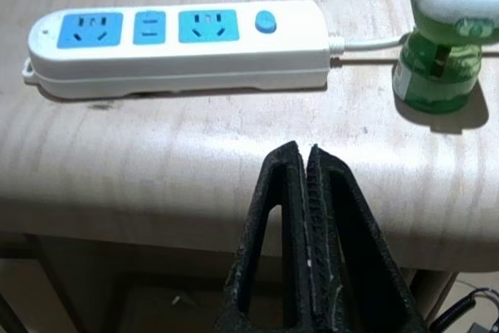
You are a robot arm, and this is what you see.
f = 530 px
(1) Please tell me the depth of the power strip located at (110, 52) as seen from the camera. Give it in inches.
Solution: 11.6 inches
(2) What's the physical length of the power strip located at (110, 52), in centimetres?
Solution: 16.7 centimetres
